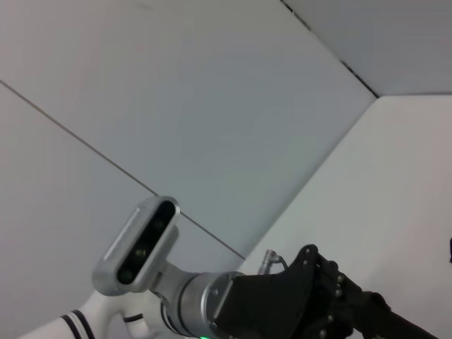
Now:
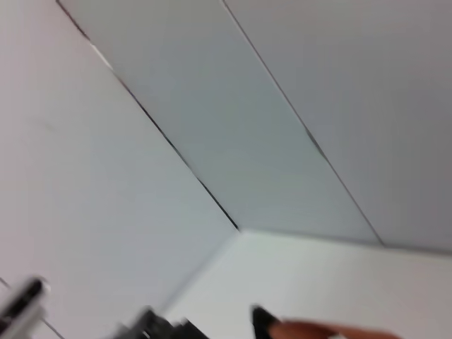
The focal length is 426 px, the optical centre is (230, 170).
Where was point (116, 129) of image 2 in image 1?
out of view
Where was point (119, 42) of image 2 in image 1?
out of view
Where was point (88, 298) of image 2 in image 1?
[215, 183]
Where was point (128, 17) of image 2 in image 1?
out of view
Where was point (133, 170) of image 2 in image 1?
[238, 37]
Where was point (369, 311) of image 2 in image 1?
out of view
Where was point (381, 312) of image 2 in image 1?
out of view
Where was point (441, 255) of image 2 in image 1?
out of view
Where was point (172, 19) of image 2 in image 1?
out of view
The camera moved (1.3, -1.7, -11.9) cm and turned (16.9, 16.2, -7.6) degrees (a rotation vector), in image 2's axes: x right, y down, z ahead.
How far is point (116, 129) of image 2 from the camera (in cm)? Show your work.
Match in image 1: out of view, so can't triangulate
Estimated depth ≈ 86.8 cm
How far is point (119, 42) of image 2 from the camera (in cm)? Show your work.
Match in image 1: out of view, so can't triangulate
Estimated depth ≈ 78.0 cm
